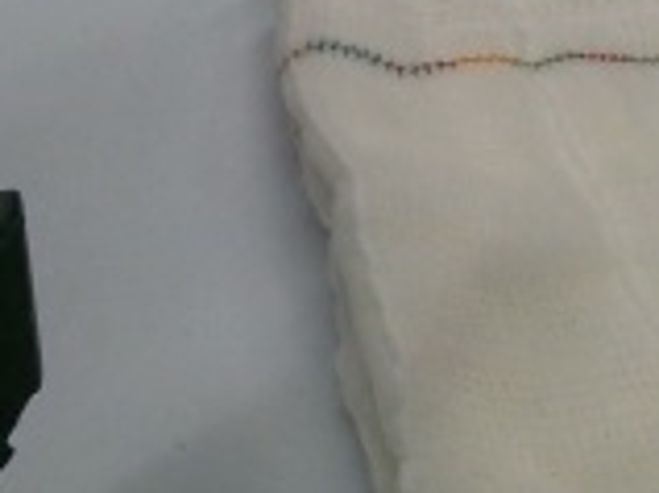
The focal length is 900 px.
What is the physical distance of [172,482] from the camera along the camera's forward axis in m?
0.141

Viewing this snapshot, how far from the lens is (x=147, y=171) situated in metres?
0.173

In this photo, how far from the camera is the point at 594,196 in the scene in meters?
0.159

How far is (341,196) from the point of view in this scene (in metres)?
0.155

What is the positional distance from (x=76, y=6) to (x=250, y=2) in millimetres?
38

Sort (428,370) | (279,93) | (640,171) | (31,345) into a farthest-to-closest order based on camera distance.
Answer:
(279,93) → (640,171) → (428,370) → (31,345)

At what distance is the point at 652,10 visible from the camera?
195mm

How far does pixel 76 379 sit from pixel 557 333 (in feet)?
0.255

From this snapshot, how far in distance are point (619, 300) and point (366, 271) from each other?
4.2 centimetres

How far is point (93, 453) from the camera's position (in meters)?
0.142

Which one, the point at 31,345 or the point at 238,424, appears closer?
the point at 31,345

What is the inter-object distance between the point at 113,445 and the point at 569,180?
89 mm

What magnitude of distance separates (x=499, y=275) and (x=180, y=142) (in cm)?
6.9

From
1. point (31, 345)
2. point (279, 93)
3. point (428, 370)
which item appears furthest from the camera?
point (279, 93)

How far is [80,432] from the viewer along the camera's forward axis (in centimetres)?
14.4

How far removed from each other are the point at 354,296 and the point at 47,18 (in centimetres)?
9.7

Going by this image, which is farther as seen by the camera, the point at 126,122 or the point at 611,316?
the point at 126,122

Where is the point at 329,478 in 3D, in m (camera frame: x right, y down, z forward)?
(0.000, 0.036, 0.145)

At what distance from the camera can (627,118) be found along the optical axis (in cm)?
17.2

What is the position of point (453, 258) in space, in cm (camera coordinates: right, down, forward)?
(2.1, 0.2, 14.9)

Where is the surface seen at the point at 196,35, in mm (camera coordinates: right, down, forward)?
(-29, -46, 195)

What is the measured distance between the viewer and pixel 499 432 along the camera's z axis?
133 millimetres

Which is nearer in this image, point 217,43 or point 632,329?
point 632,329
